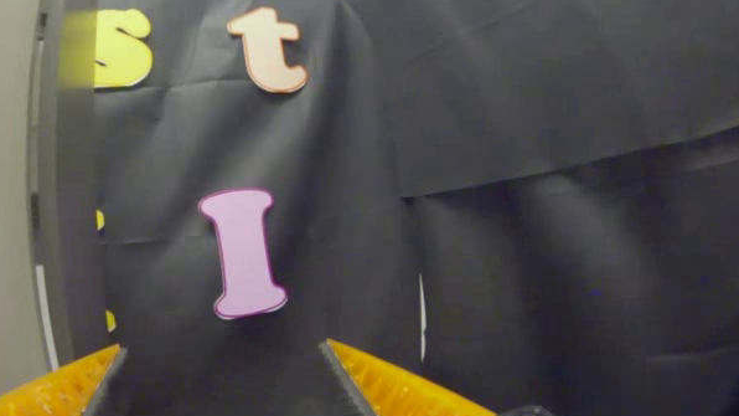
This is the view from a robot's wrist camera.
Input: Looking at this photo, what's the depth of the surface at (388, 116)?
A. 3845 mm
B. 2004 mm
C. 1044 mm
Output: C
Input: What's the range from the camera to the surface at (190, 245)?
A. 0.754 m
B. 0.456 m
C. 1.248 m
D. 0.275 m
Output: A
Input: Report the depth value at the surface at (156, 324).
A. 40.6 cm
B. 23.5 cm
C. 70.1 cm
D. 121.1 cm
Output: C
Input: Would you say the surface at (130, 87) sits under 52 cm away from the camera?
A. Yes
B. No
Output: B
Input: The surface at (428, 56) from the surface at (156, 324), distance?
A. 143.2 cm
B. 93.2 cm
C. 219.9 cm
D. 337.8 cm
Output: B
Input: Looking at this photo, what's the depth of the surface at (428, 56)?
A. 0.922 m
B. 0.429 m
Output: A
